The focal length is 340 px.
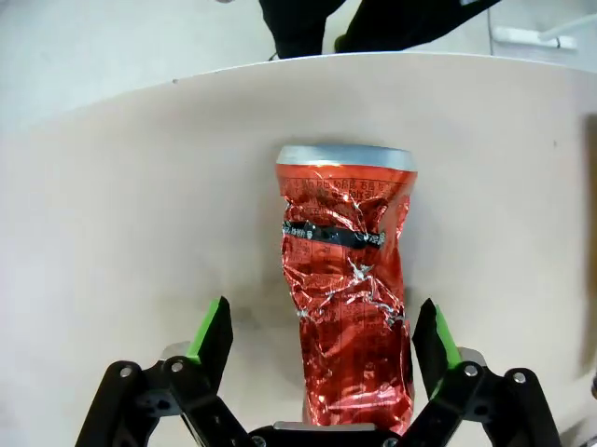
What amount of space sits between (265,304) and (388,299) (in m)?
0.062

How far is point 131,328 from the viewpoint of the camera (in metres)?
0.156

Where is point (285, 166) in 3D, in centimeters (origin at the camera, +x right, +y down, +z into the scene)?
(-0.4, -2.1, 11.1)

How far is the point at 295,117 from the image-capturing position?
140 millimetres

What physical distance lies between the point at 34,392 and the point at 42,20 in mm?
1377

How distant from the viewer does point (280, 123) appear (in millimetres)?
140

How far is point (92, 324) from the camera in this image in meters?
0.155

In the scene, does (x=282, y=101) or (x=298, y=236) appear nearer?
(x=298, y=236)

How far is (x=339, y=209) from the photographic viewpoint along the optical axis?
11.0cm

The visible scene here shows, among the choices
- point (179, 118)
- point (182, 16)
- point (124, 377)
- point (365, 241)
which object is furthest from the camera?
point (182, 16)

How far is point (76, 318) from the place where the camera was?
155 mm

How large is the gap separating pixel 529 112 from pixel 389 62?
0.267 ft

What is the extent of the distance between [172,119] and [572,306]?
0.843ft

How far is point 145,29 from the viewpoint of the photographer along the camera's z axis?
87.7 cm

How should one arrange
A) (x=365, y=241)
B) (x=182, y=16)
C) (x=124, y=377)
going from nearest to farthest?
(x=124, y=377)
(x=365, y=241)
(x=182, y=16)

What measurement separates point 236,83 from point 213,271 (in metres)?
0.085

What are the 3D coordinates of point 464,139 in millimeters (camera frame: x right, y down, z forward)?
(78, -42, 143)

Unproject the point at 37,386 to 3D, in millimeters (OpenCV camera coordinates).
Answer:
(-181, 110, 165)

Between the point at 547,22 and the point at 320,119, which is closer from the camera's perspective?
the point at 320,119

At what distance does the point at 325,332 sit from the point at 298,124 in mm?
86

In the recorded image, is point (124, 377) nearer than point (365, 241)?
Yes

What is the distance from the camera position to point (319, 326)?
0.119 m

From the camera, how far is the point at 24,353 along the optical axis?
0.522ft
